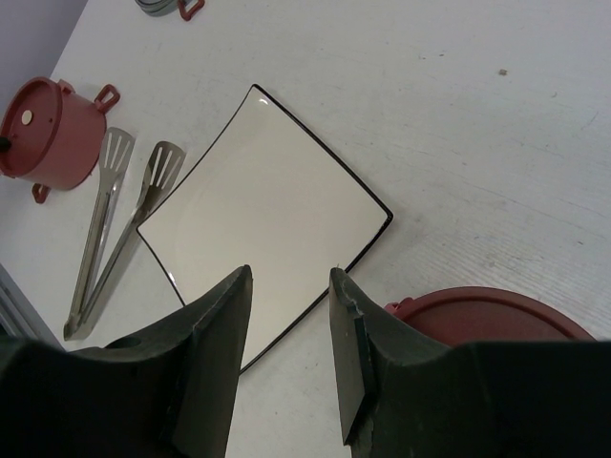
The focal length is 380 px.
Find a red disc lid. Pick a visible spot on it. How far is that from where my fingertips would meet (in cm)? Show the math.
Where the fingertips would meet: at (289, 276), depth ≈ 14.9 cm
Red disc lid: at (31, 123), depth ≈ 51.2 cm
Ahead = object depth - fingertip depth = 51.2 - 14.9 = 36.3 cm
Right of the fingertips ≈ -37.4 cm
Down from the fingertips ≈ -17.1 cm
Straight-line distance = sqrt(ahead^2 + right^2 + down^2) = sqrt(36.3^2 + (-37.4)^2 + (-17.1)^2) = 54.9 cm
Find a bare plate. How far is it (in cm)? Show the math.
Pixel: (270, 202)
Opposite edges: (183, 302), (328, 149)
Size in the image = sqrt((328 - 183)^2 + (302 - 149)^2) = 211 px
True size ≈ 21.4 cm
Depth = focal length * true size / size in the image = 380 * 21.4 / 211 = 38.5 cm
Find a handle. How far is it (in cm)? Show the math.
Pixel: (102, 105)
Opposite edges: (97, 108), (116, 89)
Size in the image = sqrt((116 - 97)^2 + (108 - 89)^2) = 27 px
True size ≈ 4.0 cm
Depth = focal length * true size / size in the image = 380 * 4.0 / 27 = 56.3 cm
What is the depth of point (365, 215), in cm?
31.0
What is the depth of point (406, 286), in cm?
30.2
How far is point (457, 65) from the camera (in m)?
0.321
